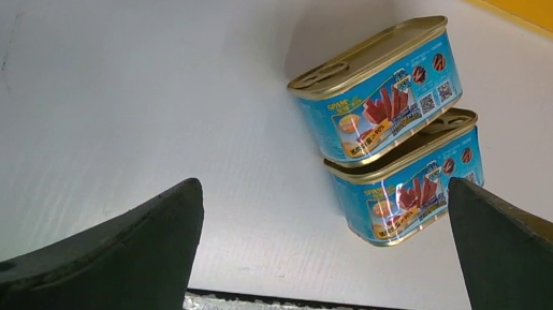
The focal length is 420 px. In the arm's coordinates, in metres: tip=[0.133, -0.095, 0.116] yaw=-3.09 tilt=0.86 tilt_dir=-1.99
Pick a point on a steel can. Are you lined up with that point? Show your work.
Steel can: pixel (366, 100)
Spot straight below the gripper: (240, 148)
Offset right in the image ≈ 0.055 m
Offset up in the image ≈ 0.029 m
Image right, in the arm's axes = (cos(yaw), sin(yaw)) = (cos(-3.09), sin(-3.09)) = (-0.999, -0.052)
Image up, in the arm's axes = (-sin(yaw), cos(yaw)) = (0.052, -0.999)
Move = offset right × image right + offset up × image up = 0.055 × (-0.999, -0.052) + 0.029 × (0.052, -0.999) = (-0.053, -0.032) m
New position = tip + move = (0.133, -0.095) + (-0.053, -0.032) = (0.080, -0.127) m
Length of the move = √((-0.053)² + (-0.032)²) = 0.062 m
Lined up (within 0.02 m)? 0.062 ≥ 0.02, so no
